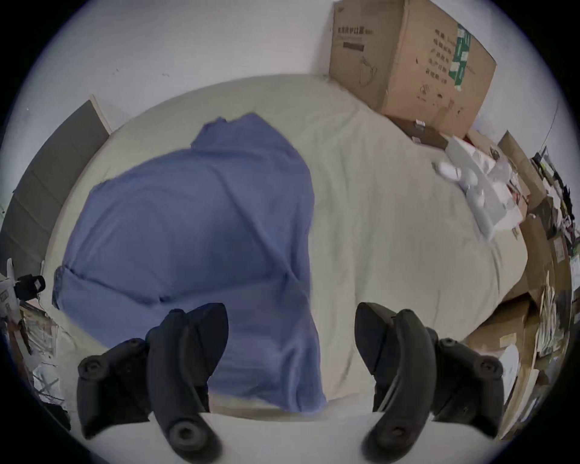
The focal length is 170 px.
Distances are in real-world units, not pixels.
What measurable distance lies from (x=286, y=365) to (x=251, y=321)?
2.32 inches

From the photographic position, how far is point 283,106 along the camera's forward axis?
0.400m

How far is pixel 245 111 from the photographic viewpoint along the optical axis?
1.275 feet

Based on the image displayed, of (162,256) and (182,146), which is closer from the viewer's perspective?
(162,256)

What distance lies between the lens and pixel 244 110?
395 mm

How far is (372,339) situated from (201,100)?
0.836 metres

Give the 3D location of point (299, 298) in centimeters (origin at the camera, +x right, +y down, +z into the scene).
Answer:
(1.0, 7.0, 17.4)

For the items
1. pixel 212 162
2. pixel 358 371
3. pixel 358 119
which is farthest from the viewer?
pixel 358 119

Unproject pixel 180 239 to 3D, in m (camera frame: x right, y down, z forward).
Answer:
(-0.150, 0.009, 0.206)

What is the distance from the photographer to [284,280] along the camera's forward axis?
0.184m

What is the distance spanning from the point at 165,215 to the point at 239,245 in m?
0.142

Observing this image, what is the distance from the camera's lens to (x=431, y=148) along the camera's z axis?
34.0cm

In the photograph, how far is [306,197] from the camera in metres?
0.237

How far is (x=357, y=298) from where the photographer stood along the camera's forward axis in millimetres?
176

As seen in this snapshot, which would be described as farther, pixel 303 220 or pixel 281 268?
pixel 303 220

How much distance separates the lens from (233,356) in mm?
143

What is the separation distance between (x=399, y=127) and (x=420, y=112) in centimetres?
16.6

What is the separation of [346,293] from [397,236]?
0.368 ft

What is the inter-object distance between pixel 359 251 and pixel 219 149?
300mm

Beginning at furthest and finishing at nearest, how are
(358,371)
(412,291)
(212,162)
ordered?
(212,162)
(412,291)
(358,371)

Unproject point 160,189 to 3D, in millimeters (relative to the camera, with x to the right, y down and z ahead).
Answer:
(-237, -78, 251)

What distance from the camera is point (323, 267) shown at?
0.193m

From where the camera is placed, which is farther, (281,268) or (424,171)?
(424,171)
